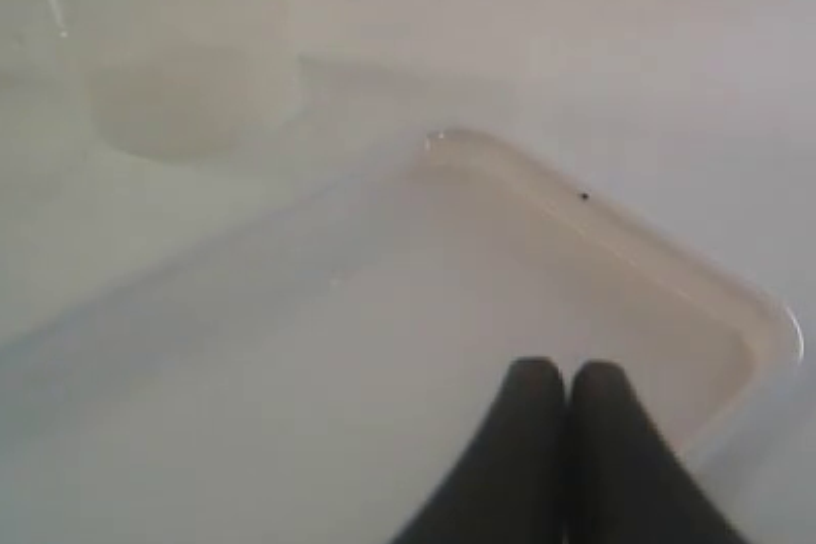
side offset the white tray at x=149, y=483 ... 10.6 centimetres left.
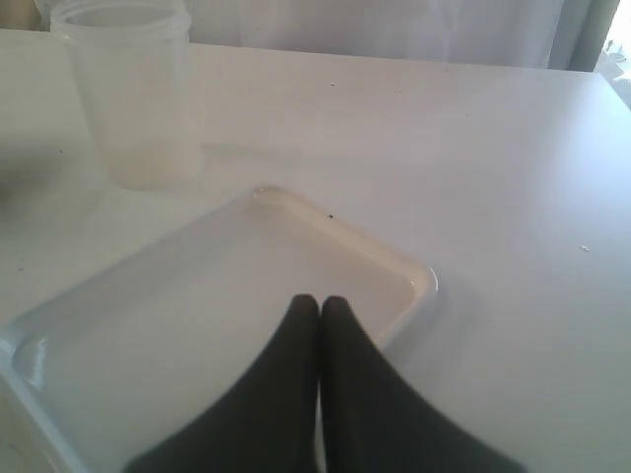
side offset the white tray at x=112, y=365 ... 11.7 centimetres left.
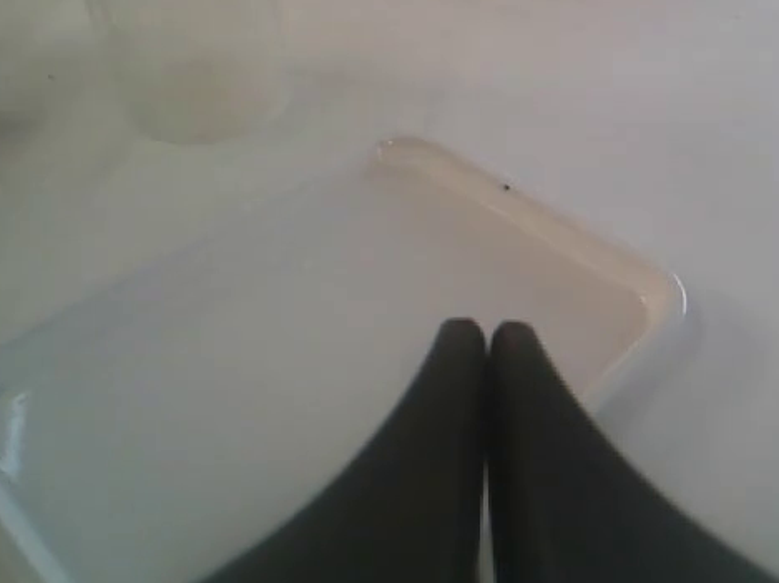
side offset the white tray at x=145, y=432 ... 11.6 centimetres left.
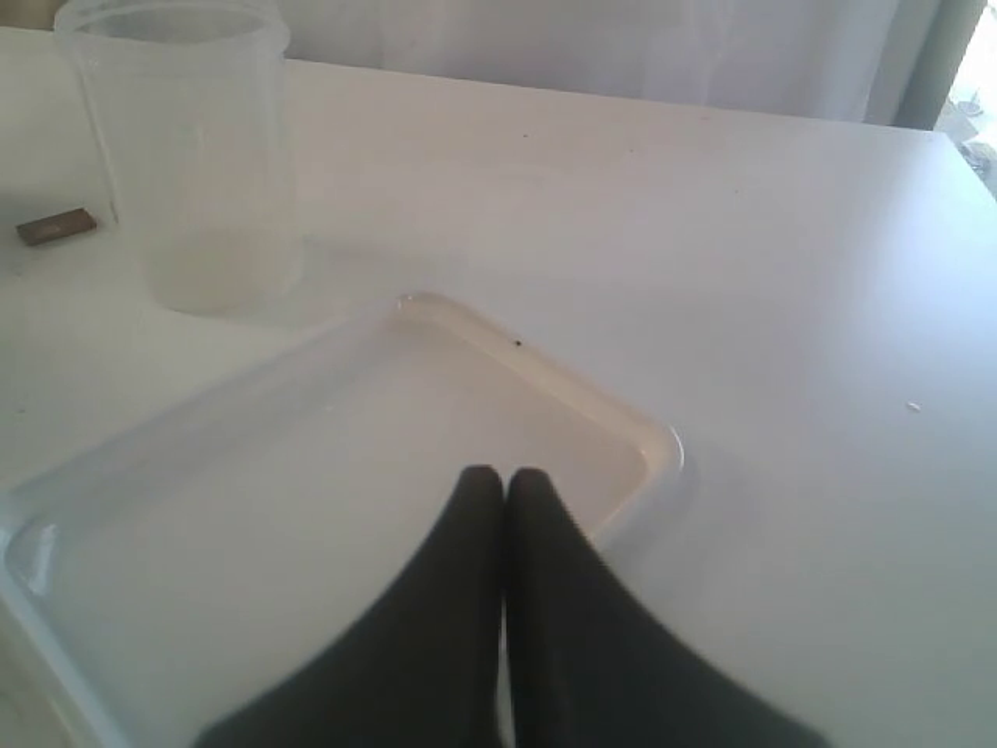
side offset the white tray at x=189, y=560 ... 10.6 centimetres left.
